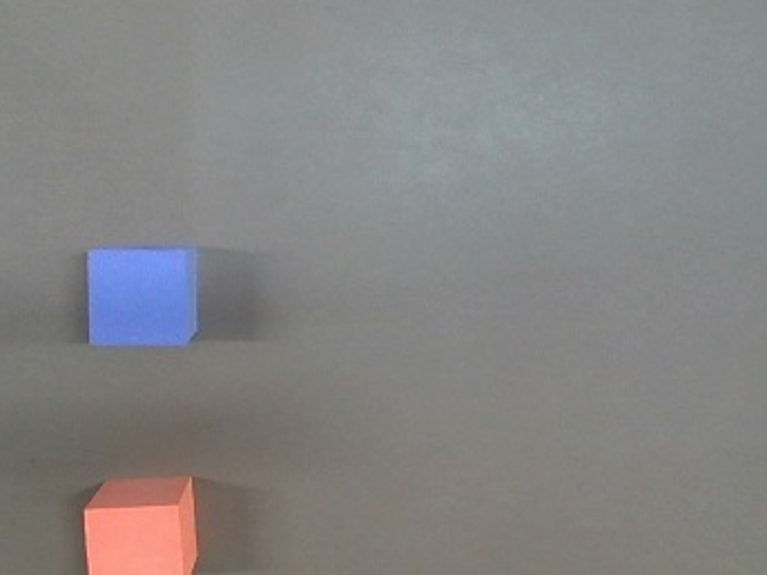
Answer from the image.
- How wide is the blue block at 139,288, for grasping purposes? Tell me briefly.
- The span of the blue block at 139,288 from edge to edge is 6.4 cm.
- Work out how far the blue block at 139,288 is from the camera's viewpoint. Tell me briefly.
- In this image, the depth of the blue block at 139,288 is roughly 53.0 cm.
